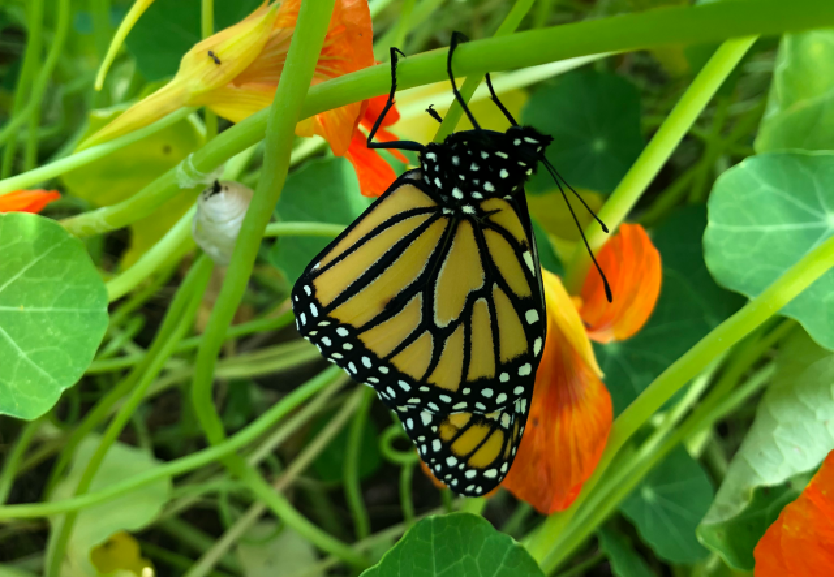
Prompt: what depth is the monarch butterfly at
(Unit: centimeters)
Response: 14.9

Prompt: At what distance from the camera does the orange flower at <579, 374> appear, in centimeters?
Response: 14.7

